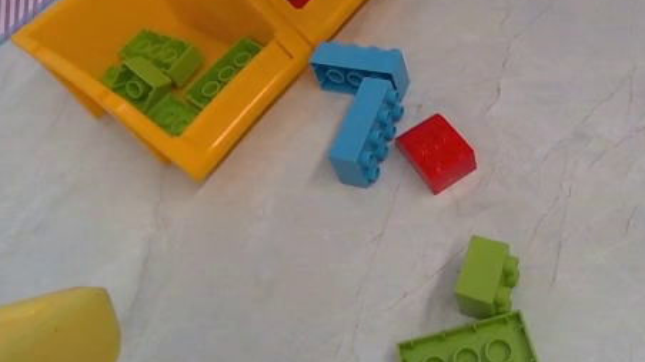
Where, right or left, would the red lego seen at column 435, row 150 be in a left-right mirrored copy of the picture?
left
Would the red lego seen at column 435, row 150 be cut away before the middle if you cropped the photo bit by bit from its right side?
yes
